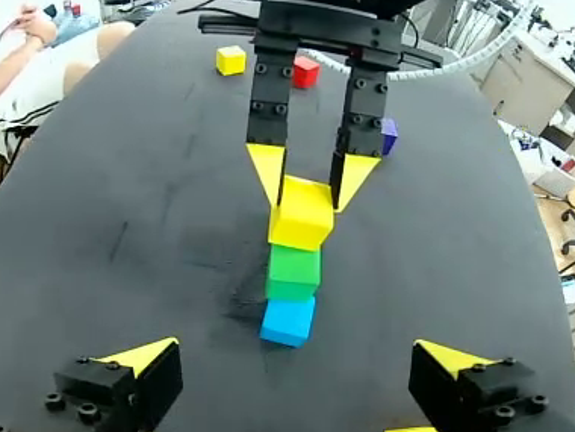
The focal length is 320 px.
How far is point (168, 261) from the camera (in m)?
0.238
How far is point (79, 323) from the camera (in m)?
0.195
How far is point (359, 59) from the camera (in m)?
0.149
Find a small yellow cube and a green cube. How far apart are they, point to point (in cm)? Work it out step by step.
Small yellow cube: at (230, 58), depth ≈ 37.0 cm
Green cube: at (295, 267), depth ≈ 19.0 cm
Gap across the image ≈ 26.0 cm
Depth gap = 37.0 - 19.0 = 18.0 cm
Distance = sqrt(gap across the image^2 + depth gap^2) = sqrt(26.0^2 + 18.0^2) = 31.6 cm
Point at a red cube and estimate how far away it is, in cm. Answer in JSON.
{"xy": [304, 68], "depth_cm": 37.5}
